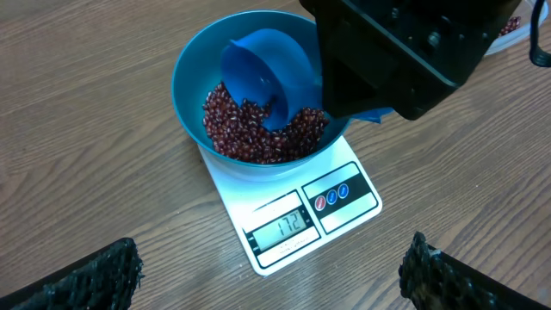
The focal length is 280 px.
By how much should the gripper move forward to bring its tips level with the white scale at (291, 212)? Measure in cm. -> Close to 16.3 cm.
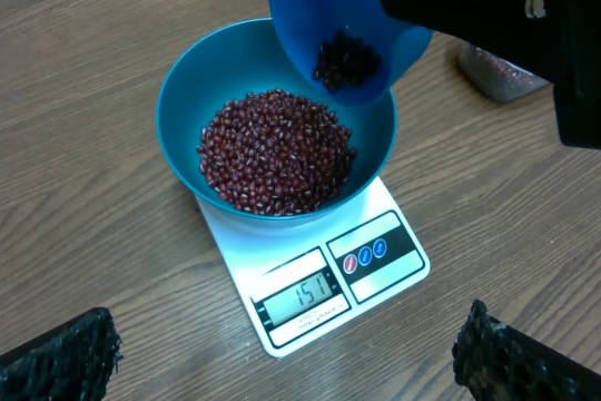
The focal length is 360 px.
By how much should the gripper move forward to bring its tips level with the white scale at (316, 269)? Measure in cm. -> Close to 16.6 cm.
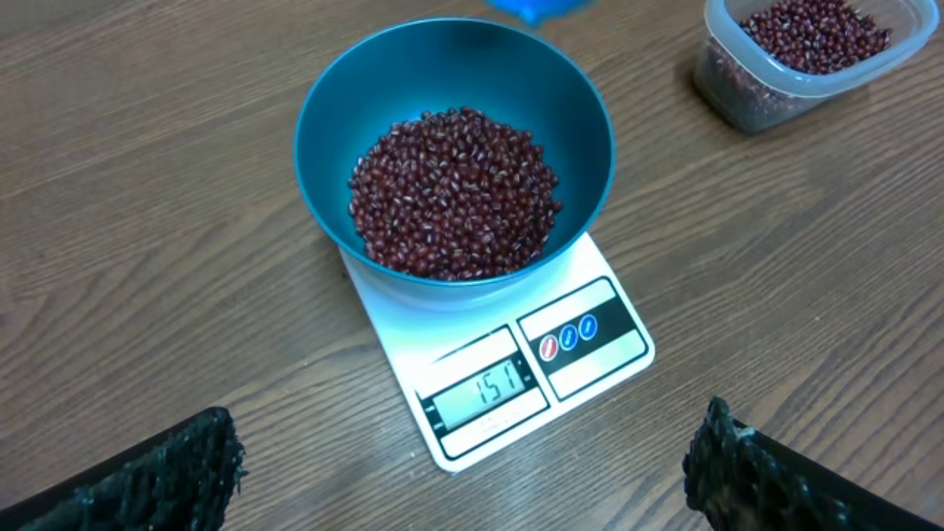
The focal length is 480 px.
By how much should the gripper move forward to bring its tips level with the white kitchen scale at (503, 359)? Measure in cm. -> Close to 16.5 cm.
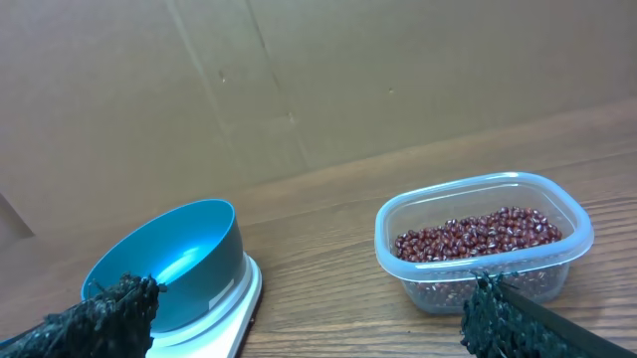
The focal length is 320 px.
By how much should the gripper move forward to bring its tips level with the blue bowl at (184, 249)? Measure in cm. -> Close to 27.0 cm.
